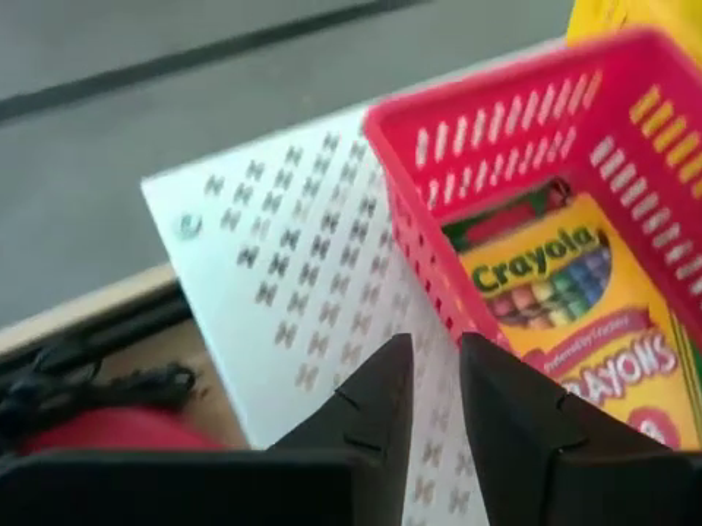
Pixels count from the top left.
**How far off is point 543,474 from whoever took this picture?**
6.0 centimetres

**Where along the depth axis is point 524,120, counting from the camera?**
15.9 centimetres

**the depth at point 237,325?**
16.8 centimetres

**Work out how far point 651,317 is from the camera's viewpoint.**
16.5 centimetres

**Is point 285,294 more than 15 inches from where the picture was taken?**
No

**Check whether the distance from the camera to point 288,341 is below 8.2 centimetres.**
No

